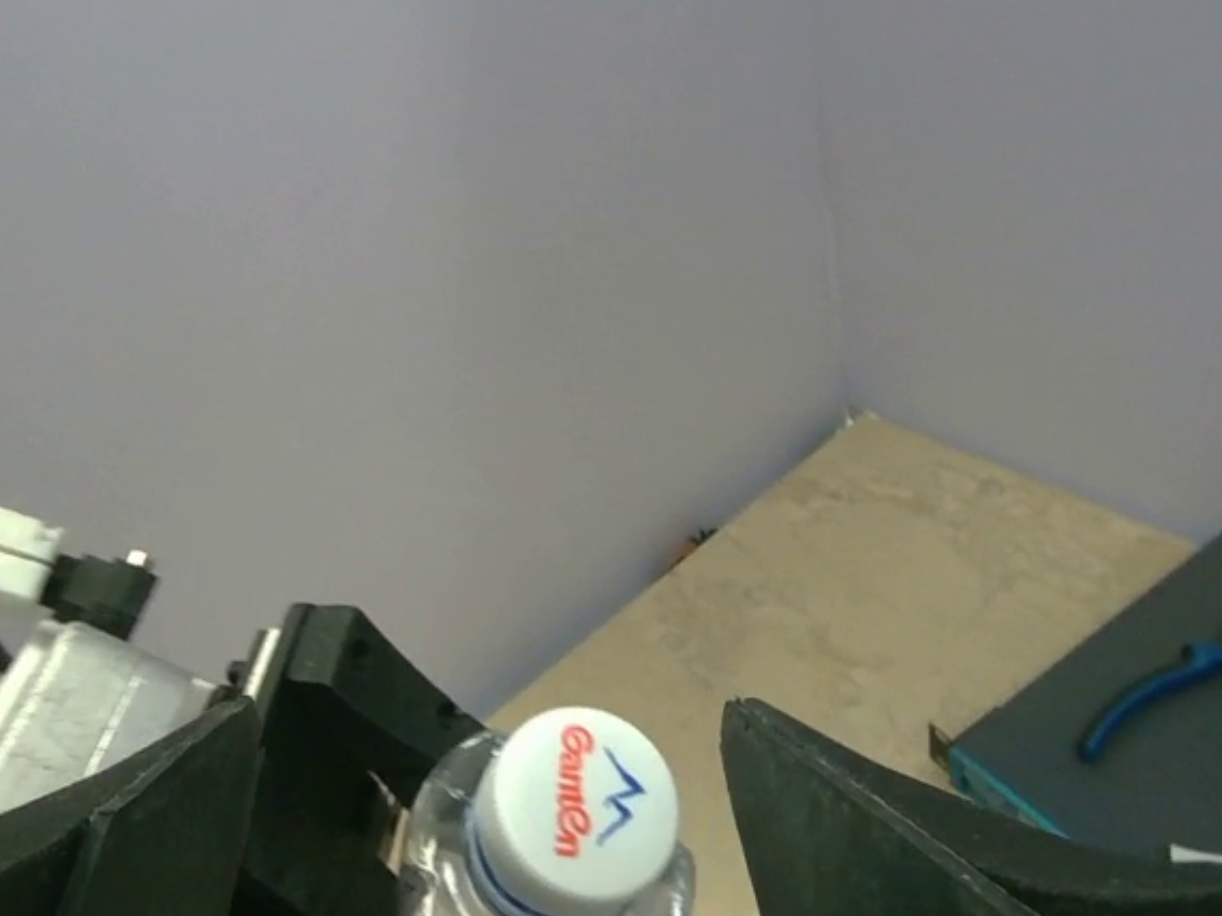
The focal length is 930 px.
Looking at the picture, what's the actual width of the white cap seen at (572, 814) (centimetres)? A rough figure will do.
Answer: Approx. 4 centimetres
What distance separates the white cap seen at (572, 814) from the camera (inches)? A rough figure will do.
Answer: Approx. 6 inches
